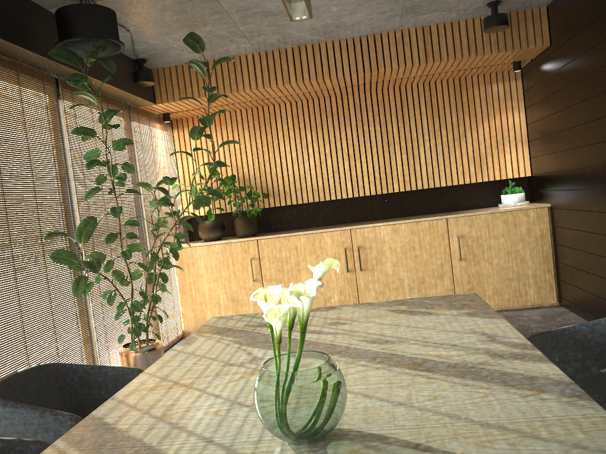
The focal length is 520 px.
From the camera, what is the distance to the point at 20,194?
13.5ft

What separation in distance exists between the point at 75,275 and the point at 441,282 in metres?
4.29

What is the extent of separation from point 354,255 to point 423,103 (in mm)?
2301

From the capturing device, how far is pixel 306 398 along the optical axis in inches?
59.4

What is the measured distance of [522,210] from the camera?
21.3 feet

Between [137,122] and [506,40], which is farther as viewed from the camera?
[137,122]

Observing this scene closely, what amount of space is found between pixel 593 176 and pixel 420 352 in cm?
379

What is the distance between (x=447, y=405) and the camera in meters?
1.75

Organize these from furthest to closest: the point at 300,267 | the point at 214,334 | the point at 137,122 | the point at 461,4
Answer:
1. the point at 300,267
2. the point at 137,122
3. the point at 461,4
4. the point at 214,334

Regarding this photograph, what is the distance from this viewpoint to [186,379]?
2.37 meters

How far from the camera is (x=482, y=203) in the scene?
7.34 m

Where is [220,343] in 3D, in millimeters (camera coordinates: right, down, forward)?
(-462, 654, 2936)

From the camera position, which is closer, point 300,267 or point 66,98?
point 66,98

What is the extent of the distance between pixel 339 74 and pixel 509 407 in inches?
199

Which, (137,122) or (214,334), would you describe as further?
(137,122)

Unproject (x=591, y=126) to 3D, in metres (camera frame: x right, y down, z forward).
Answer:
(2.78, -0.97, 5.06)

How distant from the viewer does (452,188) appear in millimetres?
7376

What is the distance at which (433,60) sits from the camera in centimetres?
610

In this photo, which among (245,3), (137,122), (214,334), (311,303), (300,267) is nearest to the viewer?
(311,303)

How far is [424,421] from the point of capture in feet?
5.42

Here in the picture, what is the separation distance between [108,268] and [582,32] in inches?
198

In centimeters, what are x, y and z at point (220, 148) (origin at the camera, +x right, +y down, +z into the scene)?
(-119, -113, 754)

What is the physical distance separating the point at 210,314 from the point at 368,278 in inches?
85.7
